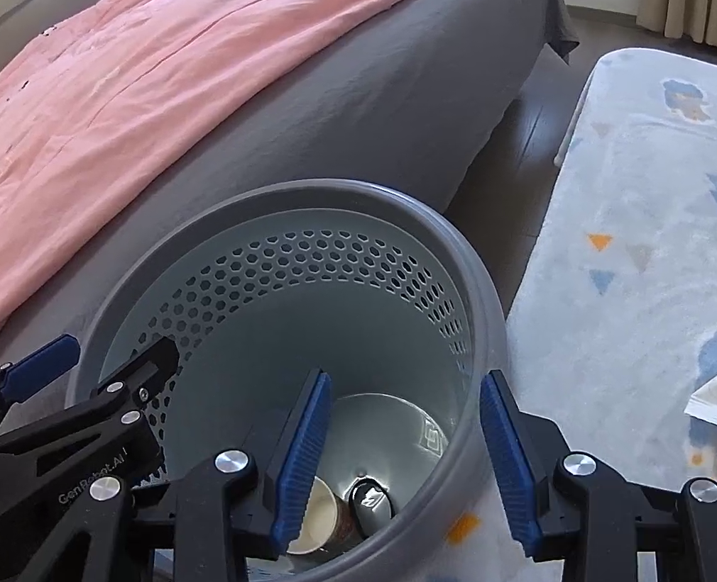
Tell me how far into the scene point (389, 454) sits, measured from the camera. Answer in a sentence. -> Along the camera's viewing axis, point (389, 454) is 40.9 centimeters out.
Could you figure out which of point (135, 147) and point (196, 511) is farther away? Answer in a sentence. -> Ranking point (135, 147) and point (196, 511) by depth, the farther comes out as point (135, 147).
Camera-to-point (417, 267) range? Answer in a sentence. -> The z-distance from the camera to point (417, 267) is 27.5 centimeters.
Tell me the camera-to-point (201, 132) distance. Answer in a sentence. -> From where the picture was taken, point (201, 132) is about 34.5 centimeters away.
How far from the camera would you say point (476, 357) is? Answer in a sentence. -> Point (476, 357) has a depth from the camera of 17.9 centimeters.
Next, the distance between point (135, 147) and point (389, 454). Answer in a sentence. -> Taking depth into account, point (135, 147) and point (389, 454) are 36.9 centimeters apart.
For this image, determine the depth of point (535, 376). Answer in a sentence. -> In camera coordinates, point (535, 376) has a depth of 18.9 centimeters.
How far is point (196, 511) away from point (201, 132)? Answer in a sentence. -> The real-world distance between point (196, 511) and point (201, 132) is approximately 34.7 centimeters.
